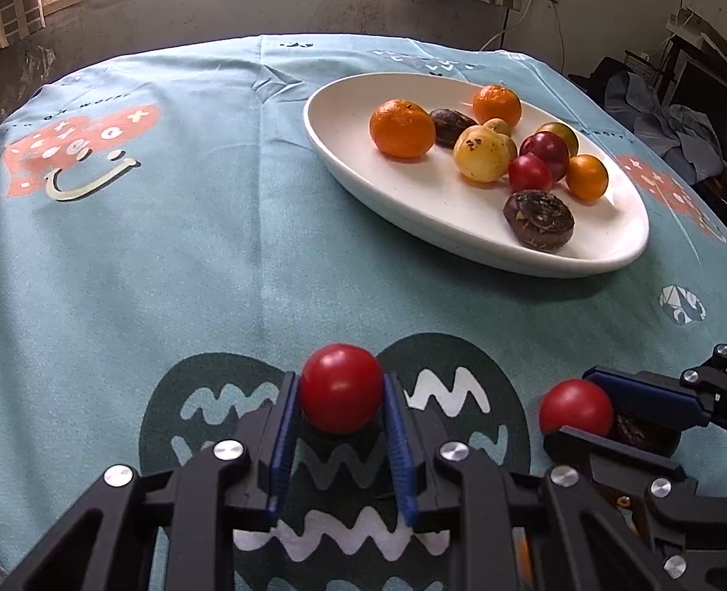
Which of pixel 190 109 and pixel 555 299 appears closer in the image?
pixel 555 299

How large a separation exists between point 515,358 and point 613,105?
1.134 meters

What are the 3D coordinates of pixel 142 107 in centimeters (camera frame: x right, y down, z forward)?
(-18.8, -16.3, 24.5)

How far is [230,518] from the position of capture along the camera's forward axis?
63 millimetres

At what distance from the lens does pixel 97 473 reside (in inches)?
3.65

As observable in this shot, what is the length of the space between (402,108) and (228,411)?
0.201 metres

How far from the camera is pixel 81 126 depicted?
0.737 feet

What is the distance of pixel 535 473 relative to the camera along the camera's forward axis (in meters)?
0.120

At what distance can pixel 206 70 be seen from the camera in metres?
0.336

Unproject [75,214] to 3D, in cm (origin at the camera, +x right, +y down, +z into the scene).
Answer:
(-16.8, -4.7, 16.4)

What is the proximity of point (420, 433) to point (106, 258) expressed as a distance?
0.540 ft

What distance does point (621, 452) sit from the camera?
8.8cm

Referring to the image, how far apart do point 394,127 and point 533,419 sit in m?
0.184

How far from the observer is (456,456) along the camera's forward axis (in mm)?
77

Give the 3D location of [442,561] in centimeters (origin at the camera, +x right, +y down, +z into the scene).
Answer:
(2.8, 8.8, 9.6)

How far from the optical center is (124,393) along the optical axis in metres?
0.115

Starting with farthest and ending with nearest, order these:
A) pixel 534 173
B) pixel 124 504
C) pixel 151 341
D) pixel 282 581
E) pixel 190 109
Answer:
pixel 190 109
pixel 534 173
pixel 151 341
pixel 282 581
pixel 124 504

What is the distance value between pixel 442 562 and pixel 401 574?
0.014 m

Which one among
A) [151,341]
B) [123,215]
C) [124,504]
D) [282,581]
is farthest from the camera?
[123,215]

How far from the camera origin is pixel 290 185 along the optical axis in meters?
0.207

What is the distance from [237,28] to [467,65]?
2.360 ft

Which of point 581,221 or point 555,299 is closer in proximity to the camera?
point 555,299

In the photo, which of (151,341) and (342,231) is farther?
(342,231)
